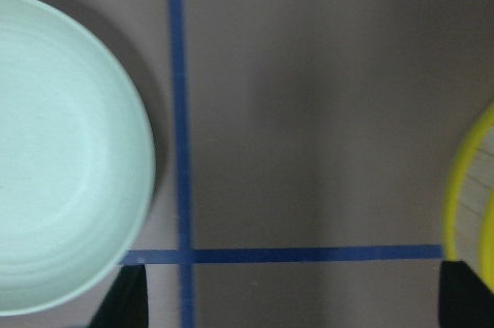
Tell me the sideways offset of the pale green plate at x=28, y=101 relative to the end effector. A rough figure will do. 16cm left.
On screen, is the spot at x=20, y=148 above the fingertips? Yes.
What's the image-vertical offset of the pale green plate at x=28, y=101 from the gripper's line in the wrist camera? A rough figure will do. 4cm up.
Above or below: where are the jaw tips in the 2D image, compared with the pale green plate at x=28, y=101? Below.
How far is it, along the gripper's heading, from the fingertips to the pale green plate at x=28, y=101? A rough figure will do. 15cm.
